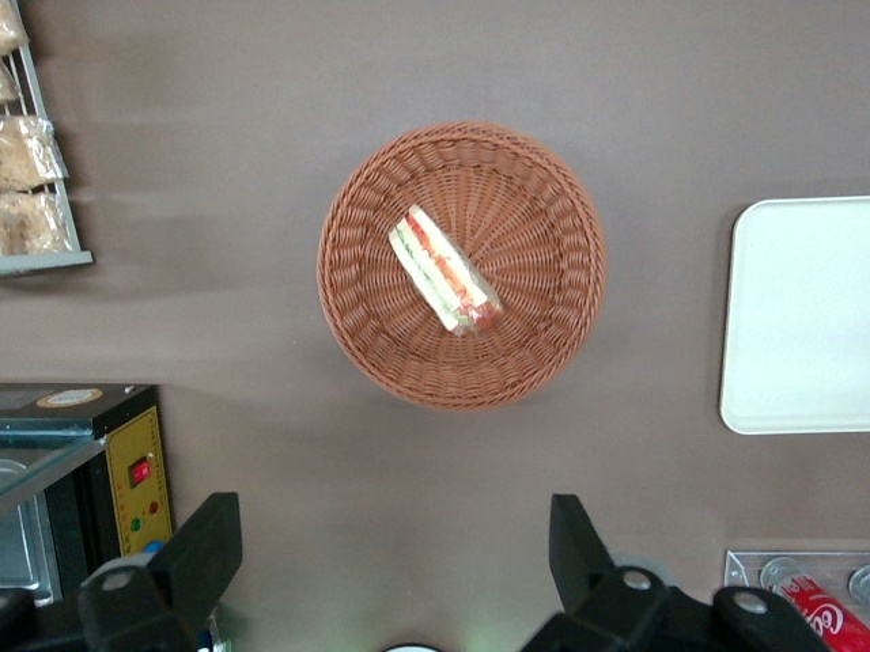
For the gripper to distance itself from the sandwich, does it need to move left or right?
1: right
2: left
2
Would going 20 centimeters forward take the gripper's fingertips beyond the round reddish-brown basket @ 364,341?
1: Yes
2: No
2
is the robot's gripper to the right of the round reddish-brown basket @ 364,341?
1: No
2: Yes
2
